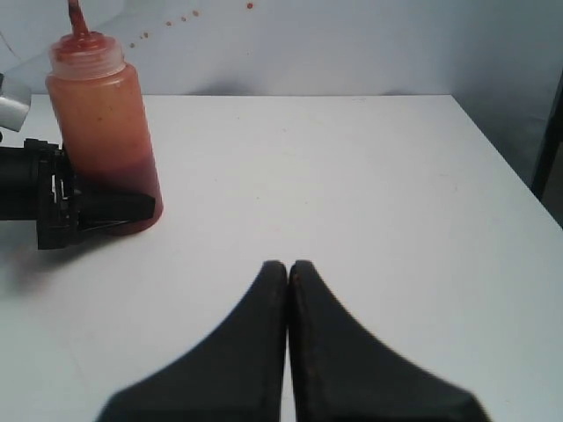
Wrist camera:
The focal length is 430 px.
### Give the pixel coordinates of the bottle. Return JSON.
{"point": [102, 114]}

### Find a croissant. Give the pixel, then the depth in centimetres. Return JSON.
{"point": null, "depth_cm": null}

